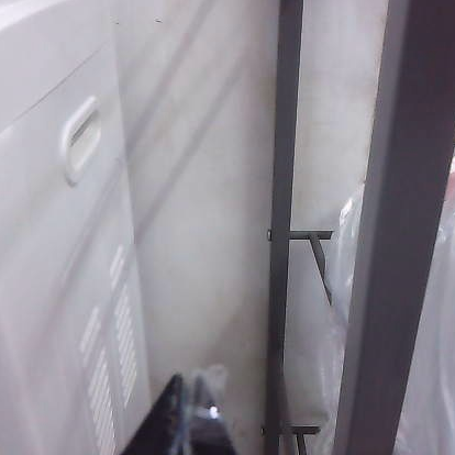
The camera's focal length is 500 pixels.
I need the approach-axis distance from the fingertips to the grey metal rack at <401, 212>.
Around 0.064 metres forward.
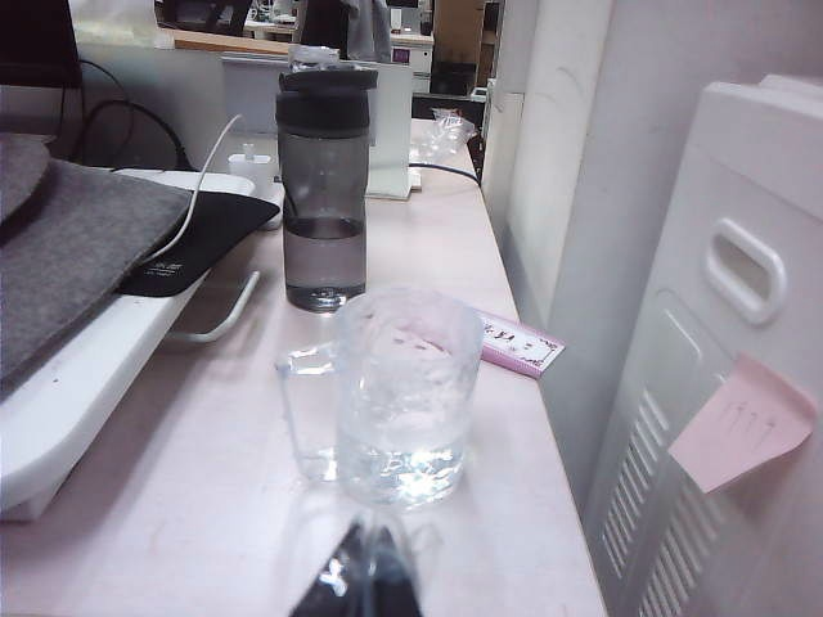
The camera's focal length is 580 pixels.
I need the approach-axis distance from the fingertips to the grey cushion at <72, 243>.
Around 0.309 metres forward.
